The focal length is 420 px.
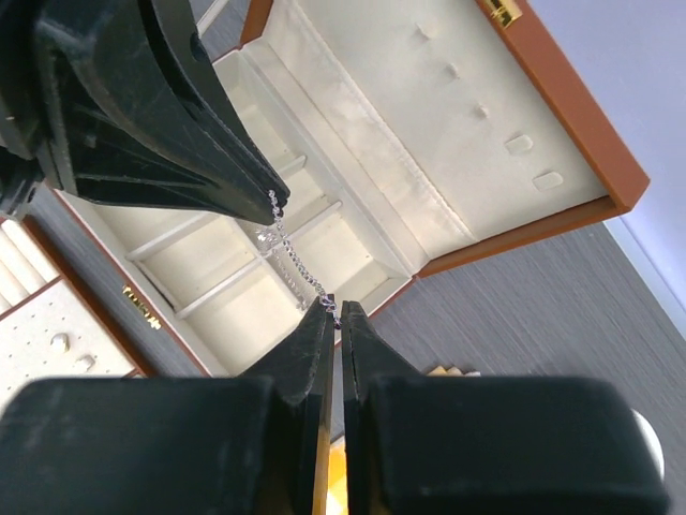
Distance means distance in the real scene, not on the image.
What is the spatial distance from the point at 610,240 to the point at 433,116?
309mm

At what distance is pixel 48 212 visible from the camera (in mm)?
336

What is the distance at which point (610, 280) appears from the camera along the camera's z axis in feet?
1.463

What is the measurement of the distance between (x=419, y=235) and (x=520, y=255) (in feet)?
0.493

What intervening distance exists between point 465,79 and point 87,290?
1.039 feet

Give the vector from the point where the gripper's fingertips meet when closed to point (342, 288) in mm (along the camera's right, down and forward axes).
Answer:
(1, 10, 232)

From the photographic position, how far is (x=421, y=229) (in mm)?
328

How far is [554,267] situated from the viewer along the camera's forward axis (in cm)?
43.2

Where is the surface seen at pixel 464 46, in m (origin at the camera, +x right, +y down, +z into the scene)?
(0.062, -0.108, 0.214)

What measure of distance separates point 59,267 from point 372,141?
257 mm

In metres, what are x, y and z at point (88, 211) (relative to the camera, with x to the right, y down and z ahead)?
(-0.193, -0.034, 0.313)

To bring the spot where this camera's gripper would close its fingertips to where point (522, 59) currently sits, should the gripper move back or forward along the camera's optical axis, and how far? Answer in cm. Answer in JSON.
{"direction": "forward", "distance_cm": 3.1}

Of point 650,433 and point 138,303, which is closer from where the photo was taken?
point 138,303

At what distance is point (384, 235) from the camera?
334 mm

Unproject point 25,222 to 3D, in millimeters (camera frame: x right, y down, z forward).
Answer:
(-245, -26, 319)

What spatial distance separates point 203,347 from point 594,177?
0.969ft

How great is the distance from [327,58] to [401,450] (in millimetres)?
298

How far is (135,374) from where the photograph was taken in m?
0.325

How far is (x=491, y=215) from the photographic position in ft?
0.894

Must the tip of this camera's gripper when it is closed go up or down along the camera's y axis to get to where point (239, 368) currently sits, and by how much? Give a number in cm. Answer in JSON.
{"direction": "down", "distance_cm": 7.7}

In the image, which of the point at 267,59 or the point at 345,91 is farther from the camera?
the point at 267,59

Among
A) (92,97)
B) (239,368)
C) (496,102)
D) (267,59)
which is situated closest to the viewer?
(92,97)

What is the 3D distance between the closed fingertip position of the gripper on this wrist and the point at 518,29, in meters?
0.145

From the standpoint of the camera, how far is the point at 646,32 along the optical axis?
1.115 feet

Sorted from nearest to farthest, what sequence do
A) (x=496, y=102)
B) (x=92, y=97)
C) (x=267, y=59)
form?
(x=92, y=97) < (x=496, y=102) < (x=267, y=59)

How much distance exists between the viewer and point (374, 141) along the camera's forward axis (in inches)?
11.94

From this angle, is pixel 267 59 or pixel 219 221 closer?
pixel 267 59
